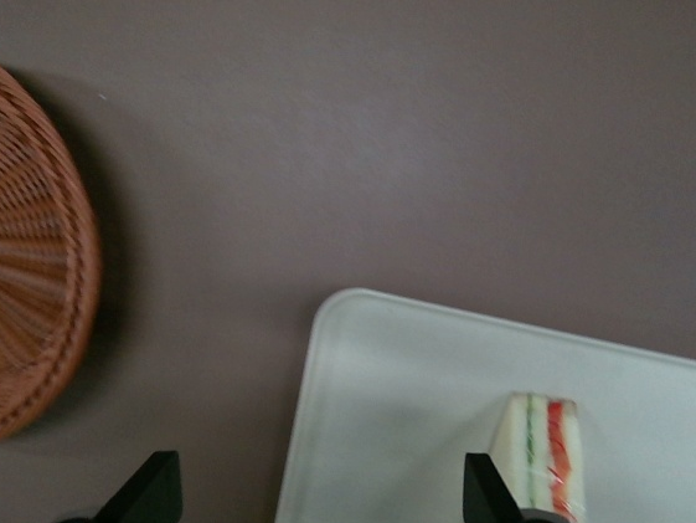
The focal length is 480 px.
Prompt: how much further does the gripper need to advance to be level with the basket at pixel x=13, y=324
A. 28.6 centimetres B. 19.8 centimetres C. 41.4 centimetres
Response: B. 19.8 centimetres

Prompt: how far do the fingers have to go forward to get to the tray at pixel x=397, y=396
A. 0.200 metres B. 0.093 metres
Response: A. 0.200 metres

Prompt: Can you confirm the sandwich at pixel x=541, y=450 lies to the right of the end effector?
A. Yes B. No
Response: A. Yes

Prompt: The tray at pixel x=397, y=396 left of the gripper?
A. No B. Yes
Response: A. No

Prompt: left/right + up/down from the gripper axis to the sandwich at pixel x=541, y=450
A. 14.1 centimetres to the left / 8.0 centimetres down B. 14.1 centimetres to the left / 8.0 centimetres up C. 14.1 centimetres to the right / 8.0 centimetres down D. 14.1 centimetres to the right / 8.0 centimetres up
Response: C. 14.1 centimetres to the right / 8.0 centimetres down

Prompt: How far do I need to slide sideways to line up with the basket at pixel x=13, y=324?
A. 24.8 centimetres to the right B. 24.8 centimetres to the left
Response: B. 24.8 centimetres to the left

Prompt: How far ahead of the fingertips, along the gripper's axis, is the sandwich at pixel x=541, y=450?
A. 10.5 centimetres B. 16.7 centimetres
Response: B. 16.7 centimetres

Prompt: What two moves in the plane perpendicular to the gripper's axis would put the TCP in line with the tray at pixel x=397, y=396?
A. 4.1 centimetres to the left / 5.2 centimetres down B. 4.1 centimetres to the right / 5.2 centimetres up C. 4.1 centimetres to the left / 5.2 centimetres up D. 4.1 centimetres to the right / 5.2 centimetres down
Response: D. 4.1 centimetres to the right / 5.2 centimetres down

